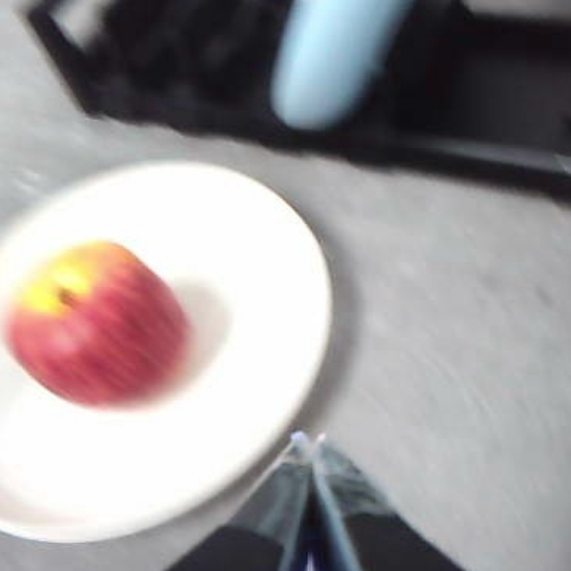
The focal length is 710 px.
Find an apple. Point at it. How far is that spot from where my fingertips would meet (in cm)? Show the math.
Where the fingertips would meet: pixel (311, 460), depth ≈ 13.4 cm
Apple: pixel (95, 324), depth ≈ 28.3 cm
Forward = object depth − fingertip depth = 28.3 − 13.4 = 14.9 cm
Right of the fingertips ≈ -8.6 cm
Down from the fingertips ≈ -2.5 cm
Total distance = √(forward² + right² + down²) = √(14.9² + (-8.6)² + (-2.5)²) = 17.4 cm
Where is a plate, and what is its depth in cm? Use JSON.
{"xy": [44, 467], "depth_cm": 31.7}
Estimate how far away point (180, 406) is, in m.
0.325
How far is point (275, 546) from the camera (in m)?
0.091
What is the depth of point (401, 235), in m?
0.355
